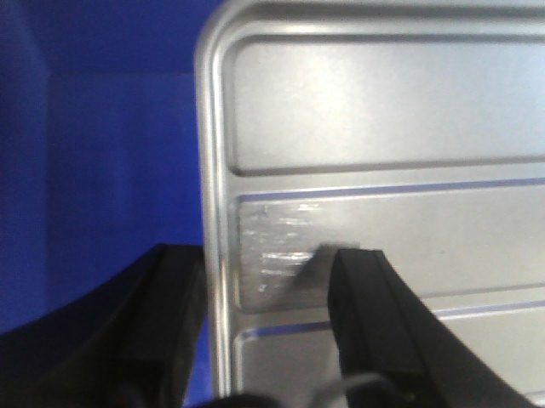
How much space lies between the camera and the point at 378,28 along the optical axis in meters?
0.12

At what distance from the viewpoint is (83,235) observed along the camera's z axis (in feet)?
0.94

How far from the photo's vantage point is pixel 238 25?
107 millimetres

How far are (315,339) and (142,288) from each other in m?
0.06

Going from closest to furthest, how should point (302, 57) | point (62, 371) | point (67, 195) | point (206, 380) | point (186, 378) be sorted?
point (62, 371), point (186, 378), point (302, 57), point (206, 380), point (67, 195)

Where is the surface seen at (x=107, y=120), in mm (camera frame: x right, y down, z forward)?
(-112, -47, 305)

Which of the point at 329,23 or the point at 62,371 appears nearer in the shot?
the point at 62,371

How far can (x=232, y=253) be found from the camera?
0.12 metres

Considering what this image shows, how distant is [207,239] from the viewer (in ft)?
0.37

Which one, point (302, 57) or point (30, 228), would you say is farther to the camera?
point (30, 228)

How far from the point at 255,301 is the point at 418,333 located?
0.174ft

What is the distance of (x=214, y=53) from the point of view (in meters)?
0.11

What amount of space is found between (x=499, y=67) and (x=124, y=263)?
0.802 ft

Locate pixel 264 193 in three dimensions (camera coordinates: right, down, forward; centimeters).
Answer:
(0.0, 0.2, 11.7)

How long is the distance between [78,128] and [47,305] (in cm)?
12.2

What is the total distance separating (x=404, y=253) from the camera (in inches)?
5.08

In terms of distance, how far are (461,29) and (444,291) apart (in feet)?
0.26

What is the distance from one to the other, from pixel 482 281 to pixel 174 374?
0.338 ft

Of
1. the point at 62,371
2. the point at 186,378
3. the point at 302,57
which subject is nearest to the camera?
the point at 62,371

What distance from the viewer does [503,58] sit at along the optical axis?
0.12 m

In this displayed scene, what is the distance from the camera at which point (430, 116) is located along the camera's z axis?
12.3cm

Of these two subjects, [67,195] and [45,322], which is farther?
[67,195]

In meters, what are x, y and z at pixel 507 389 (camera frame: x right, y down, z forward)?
(0.037, 0.031, 0.065)
